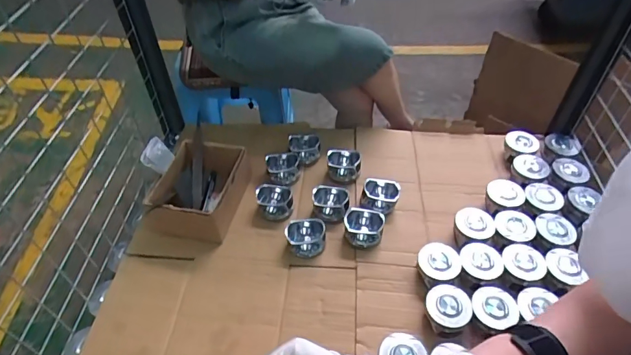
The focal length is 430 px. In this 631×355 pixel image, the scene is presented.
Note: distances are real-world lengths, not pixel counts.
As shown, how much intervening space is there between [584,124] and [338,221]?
1.965ft

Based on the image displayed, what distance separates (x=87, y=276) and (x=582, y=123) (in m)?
1.067

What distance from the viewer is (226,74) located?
3.391ft

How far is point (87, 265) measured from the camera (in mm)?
774

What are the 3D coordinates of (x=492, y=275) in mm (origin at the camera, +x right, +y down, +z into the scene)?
(311, 173, 753)

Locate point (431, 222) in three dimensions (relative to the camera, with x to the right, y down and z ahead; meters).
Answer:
(0.243, 0.094, 0.892)

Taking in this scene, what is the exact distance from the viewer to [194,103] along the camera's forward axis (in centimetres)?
139.1

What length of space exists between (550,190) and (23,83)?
1627mm

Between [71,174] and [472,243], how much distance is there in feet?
4.024

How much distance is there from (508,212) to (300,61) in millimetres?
548

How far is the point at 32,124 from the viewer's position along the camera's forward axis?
1504 millimetres

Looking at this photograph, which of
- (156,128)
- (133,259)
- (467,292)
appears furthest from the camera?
(156,128)

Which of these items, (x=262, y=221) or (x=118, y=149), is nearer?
(x=262, y=221)

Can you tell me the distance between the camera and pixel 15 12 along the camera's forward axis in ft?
1.910

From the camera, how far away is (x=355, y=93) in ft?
3.425

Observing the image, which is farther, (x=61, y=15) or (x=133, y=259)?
(x=133, y=259)

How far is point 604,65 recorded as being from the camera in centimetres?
86.9

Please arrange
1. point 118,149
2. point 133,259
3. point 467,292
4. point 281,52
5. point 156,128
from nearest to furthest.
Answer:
point 467,292
point 133,259
point 281,52
point 156,128
point 118,149

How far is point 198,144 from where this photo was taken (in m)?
0.922

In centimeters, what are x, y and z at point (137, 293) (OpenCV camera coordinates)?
(-32.6, 21.1, 78.0)

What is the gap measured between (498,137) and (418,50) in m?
0.966

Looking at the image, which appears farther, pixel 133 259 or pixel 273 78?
pixel 273 78

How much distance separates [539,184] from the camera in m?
0.885
